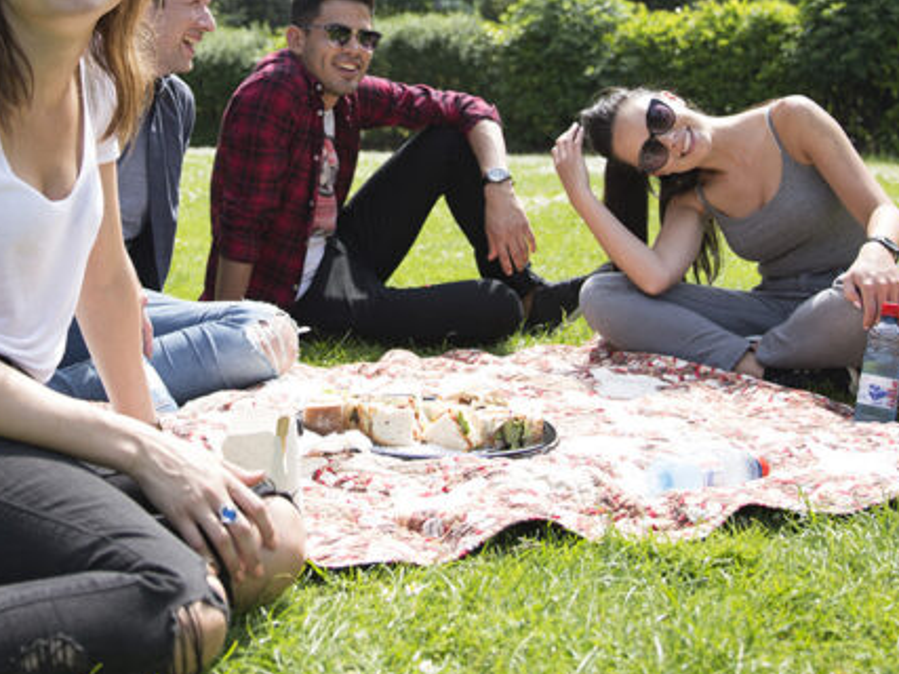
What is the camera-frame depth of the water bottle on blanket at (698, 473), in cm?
341.8
